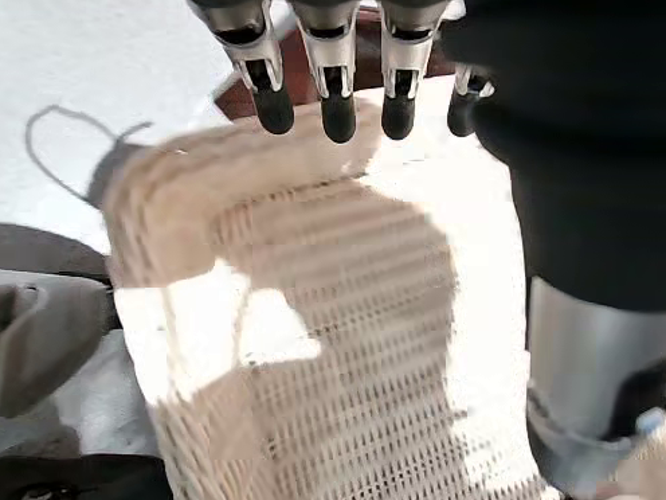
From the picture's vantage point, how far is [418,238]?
29.0 cm

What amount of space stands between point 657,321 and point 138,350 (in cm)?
18.1

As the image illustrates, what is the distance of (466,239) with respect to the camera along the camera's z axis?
301mm

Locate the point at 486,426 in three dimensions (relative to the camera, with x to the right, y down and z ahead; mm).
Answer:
(110, 126, 298)

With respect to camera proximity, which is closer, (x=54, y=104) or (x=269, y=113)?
(x=269, y=113)

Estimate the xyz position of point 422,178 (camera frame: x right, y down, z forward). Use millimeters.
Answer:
(63, -50, 291)

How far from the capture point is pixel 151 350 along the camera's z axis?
183 mm

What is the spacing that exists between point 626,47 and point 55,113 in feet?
1.95

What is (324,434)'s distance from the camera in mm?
269

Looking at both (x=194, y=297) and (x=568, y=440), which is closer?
(x=568, y=440)

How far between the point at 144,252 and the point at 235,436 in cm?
11.1

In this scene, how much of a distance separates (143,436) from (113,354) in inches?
4.32

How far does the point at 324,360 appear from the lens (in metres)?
0.27

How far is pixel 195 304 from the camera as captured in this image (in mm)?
221

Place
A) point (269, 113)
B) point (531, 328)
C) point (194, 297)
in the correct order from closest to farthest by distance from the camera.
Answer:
point (531, 328)
point (269, 113)
point (194, 297)

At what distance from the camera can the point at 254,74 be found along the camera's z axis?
14.1 centimetres

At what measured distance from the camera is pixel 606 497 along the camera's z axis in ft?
1.02

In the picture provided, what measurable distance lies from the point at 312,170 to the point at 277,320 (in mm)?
96

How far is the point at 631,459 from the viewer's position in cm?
32.6

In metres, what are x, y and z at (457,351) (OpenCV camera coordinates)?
(0.088, 0.072, 0.296)

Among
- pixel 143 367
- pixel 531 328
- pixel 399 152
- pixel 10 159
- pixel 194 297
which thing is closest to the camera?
pixel 531 328

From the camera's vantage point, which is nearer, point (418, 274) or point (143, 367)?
point (143, 367)

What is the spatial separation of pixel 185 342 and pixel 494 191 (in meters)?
0.23
